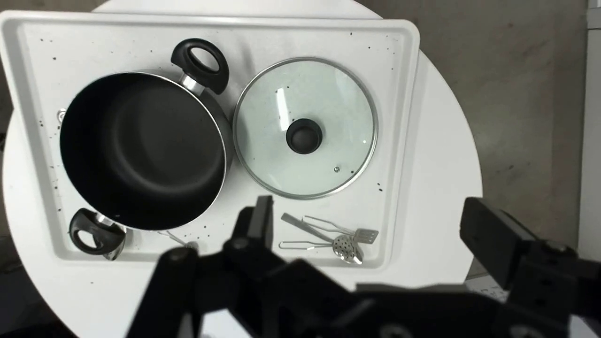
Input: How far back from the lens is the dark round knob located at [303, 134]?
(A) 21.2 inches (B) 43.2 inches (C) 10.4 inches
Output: A
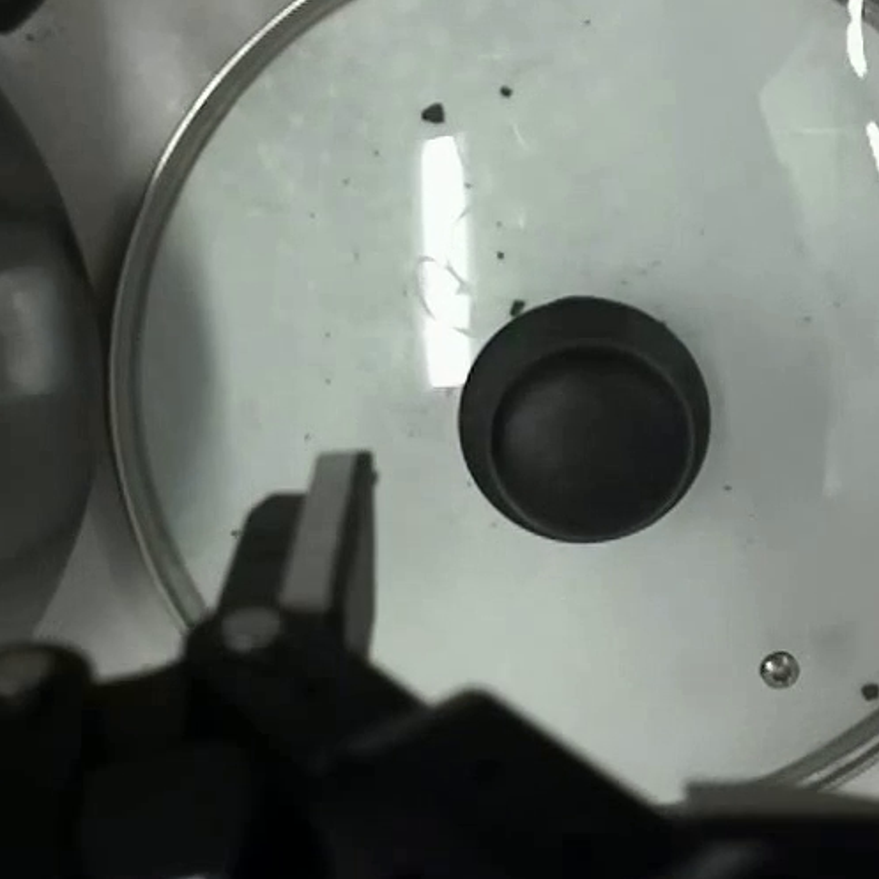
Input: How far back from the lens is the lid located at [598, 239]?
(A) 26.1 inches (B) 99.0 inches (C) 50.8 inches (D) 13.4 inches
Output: D
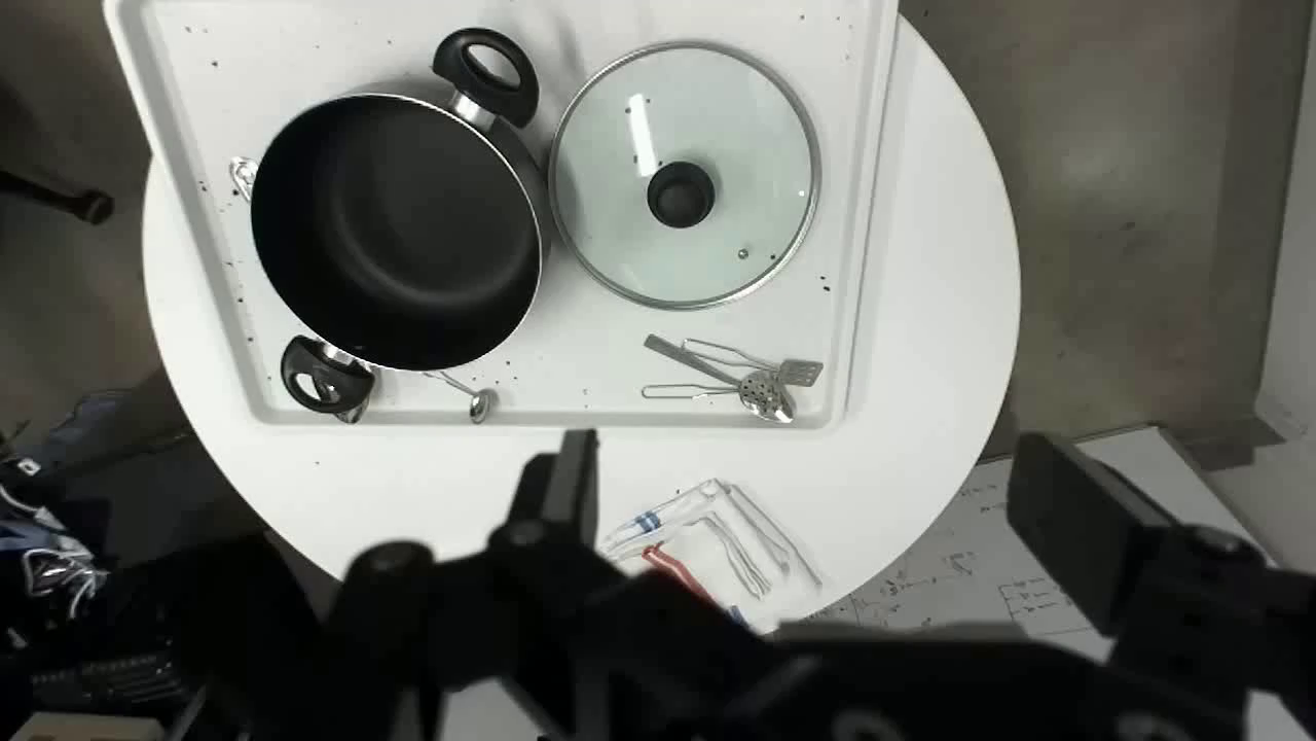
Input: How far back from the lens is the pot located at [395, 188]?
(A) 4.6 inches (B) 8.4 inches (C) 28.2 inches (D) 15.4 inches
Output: C
